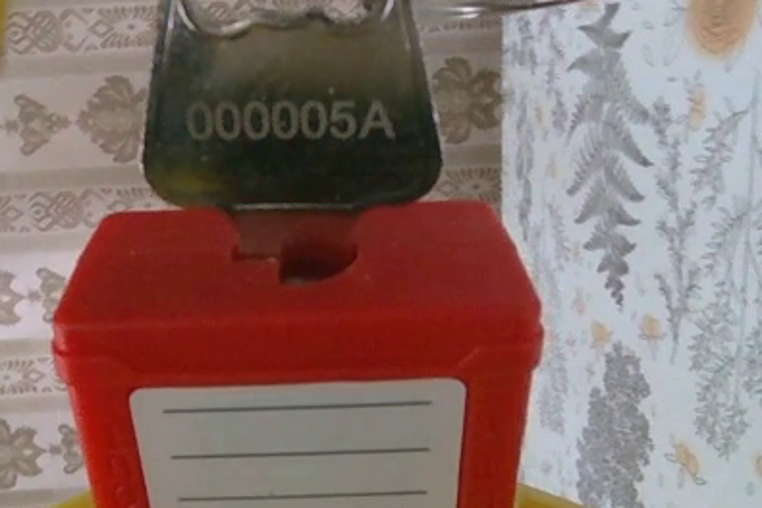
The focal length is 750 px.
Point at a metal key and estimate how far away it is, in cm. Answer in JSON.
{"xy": [278, 112], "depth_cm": 6.4}
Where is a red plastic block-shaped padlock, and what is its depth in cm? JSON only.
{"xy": [305, 447], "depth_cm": 6.2}
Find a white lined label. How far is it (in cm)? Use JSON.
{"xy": [305, 499], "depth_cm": 6.5}
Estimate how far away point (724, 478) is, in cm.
30.9
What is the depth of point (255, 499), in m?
0.065
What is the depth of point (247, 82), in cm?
6.3
